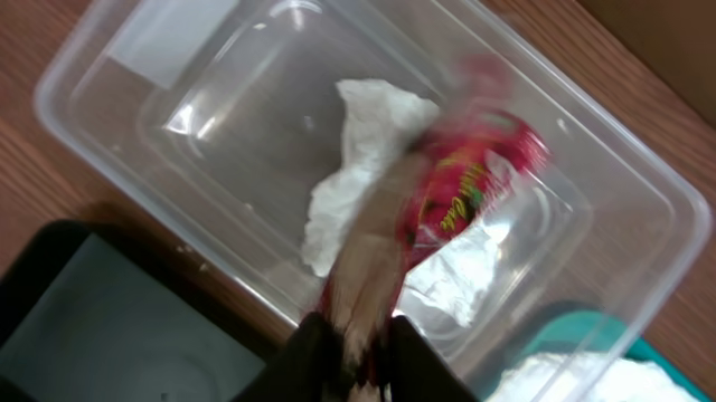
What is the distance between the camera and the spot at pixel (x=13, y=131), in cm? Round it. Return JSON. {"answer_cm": 28}
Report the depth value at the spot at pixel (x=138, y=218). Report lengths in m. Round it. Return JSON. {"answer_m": 0.28}
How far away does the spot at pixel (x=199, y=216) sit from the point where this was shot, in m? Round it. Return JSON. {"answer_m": 0.29}
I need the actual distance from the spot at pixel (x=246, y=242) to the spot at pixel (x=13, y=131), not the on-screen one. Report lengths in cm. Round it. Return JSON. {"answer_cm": 20}
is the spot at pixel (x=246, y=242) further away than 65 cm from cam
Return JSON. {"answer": false}
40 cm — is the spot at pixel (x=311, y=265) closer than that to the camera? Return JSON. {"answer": true}
